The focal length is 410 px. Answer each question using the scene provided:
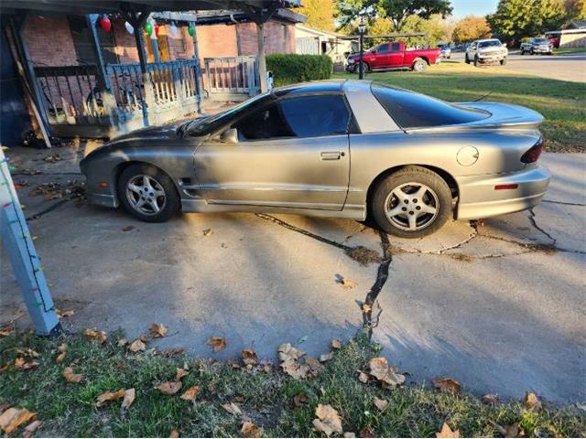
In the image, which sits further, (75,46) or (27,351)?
(75,46)

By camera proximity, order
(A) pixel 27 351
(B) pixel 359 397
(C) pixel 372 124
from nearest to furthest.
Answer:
(B) pixel 359 397, (A) pixel 27 351, (C) pixel 372 124

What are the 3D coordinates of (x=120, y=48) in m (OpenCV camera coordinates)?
(-5.42, -5.39, 12.77)

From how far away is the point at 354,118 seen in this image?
3969 millimetres

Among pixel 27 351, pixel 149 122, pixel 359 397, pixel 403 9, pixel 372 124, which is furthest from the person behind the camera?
pixel 403 9

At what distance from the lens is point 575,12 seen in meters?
63.0

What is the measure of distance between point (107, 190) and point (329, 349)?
11.0 ft

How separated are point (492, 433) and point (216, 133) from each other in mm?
3452

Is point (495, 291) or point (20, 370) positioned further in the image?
point (495, 291)

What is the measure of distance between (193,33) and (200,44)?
26.3 feet

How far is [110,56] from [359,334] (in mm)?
12744

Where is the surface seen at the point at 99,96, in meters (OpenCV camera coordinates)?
(-4.61, -2.93, 9.68)

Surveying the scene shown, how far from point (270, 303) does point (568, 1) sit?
8625cm

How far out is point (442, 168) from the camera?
3822 mm

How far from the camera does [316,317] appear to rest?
303 centimetres

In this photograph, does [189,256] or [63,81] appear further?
[63,81]

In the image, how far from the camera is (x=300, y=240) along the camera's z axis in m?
4.27

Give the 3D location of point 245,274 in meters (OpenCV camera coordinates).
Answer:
(-0.42, 0.50, 3.65)

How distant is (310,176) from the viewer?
4.05 metres

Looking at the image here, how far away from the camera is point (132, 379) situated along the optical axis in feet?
8.06

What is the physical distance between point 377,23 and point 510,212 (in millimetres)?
51036

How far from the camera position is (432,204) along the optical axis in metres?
3.97

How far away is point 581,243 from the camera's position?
3.96m
